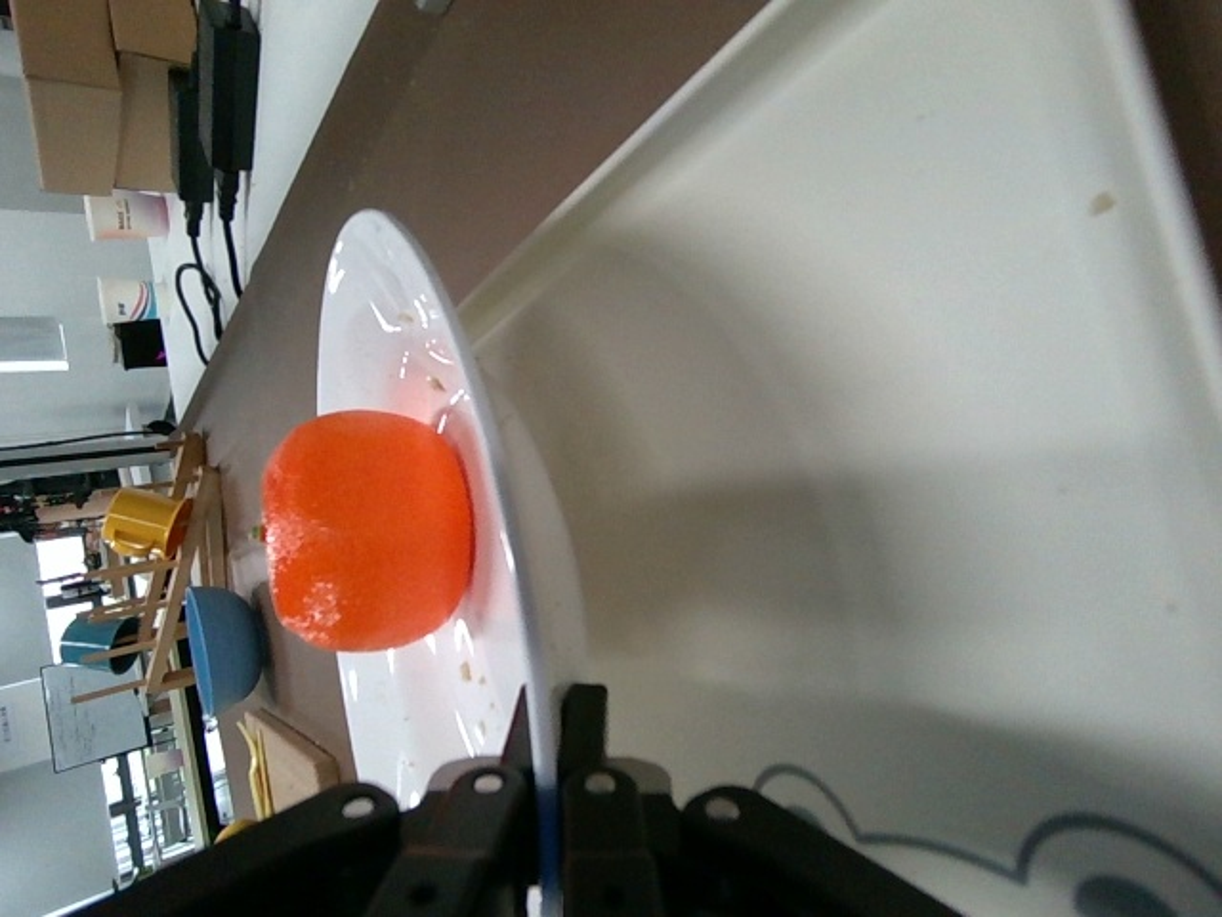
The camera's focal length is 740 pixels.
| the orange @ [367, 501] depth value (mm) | 189 |
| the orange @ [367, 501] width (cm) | 5 |
